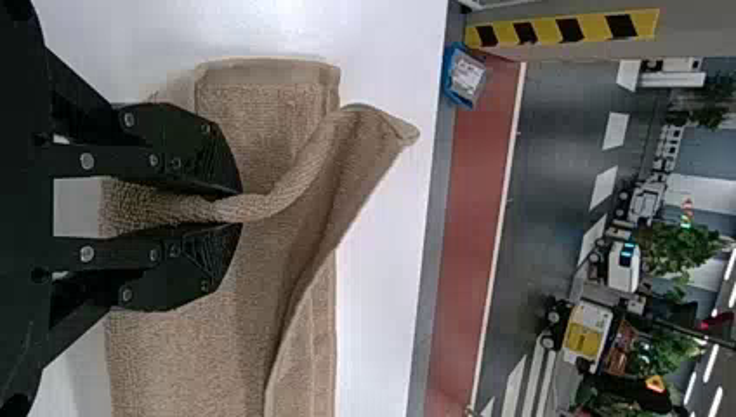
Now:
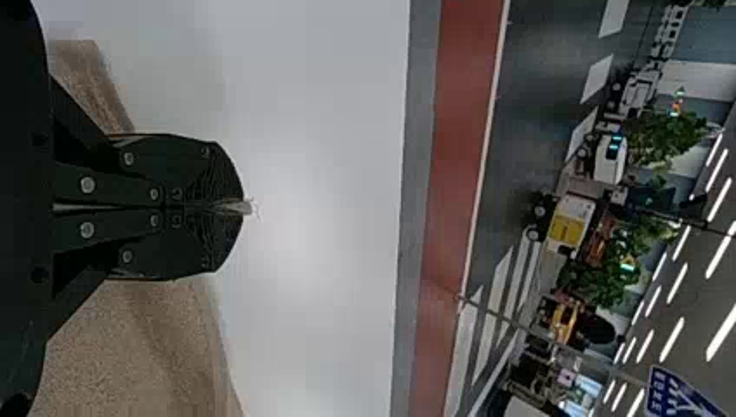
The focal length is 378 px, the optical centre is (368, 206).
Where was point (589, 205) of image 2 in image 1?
[606, 314]
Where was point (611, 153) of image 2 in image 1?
[625, 260]
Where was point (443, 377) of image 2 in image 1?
out of view
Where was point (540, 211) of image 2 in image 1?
[554, 317]
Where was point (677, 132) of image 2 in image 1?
[691, 244]
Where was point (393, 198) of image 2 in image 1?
[408, 316]
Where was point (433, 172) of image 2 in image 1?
[443, 271]
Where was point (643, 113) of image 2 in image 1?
[653, 223]
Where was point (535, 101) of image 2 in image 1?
[545, 205]
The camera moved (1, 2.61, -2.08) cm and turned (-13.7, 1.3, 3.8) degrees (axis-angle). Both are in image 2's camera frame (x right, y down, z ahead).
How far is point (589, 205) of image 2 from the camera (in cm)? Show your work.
In image 1: (606, 314)
Lens distortion: small
With the camera's turn undone = (606, 314) rotated by (13.7, -1.3, -3.8) degrees = (590, 205)
Shift in x = 590 - 589 = 1 px, too small to triangulate
Depth by eye: about 490.1 cm
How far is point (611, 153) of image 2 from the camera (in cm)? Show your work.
In image 1: (625, 260)
Lens distortion: small
With the camera's turn undone = (625, 260) rotated by (13.7, -1.3, -3.8) degrees = (613, 152)
Shift in x = 613 - 611 = 2 px, too small to triangulate
Depth by eye: about 629.1 cm
